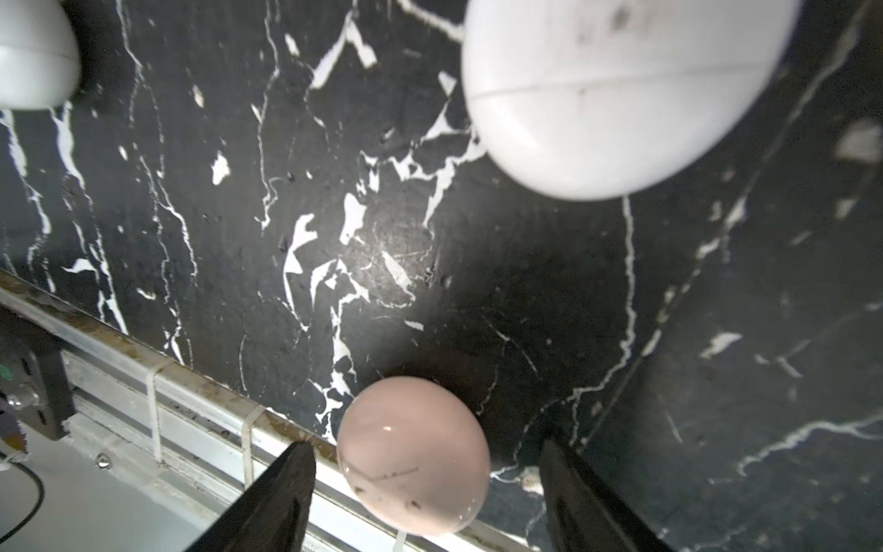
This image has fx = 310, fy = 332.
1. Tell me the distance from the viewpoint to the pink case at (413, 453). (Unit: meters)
0.087 m
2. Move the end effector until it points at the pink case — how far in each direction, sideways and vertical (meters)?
Left 0.005 m, up 0.008 m
